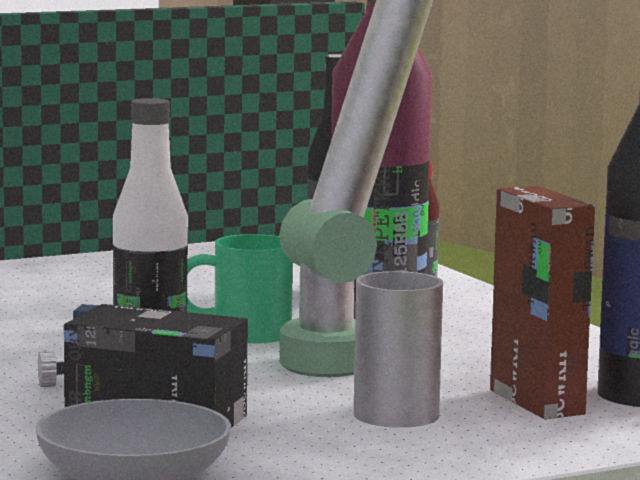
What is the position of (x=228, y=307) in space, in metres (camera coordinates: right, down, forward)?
(-0.080, 0.059, 1.861)

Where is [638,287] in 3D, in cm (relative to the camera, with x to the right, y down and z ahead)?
(25.0, 3.7, 166.9)

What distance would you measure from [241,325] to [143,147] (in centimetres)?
17.4

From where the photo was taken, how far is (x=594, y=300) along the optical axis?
544.5 centimetres

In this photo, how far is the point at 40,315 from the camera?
1946mm

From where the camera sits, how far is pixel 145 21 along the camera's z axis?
219.1 centimetres

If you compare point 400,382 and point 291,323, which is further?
point 291,323

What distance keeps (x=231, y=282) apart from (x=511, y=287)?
288 millimetres

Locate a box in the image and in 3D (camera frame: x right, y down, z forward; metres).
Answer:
(542, 300), at (0.172, 0.047, 1.637)

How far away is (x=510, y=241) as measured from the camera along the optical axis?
1.68 meters

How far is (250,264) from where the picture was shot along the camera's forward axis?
1.85 m

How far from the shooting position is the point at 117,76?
218.9cm

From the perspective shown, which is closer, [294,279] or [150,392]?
[150,392]

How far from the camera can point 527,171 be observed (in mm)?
5853

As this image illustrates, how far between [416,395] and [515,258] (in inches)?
5.57

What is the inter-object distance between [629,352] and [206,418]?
1.193ft

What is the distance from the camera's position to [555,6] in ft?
18.70

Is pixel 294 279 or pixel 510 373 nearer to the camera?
pixel 510 373
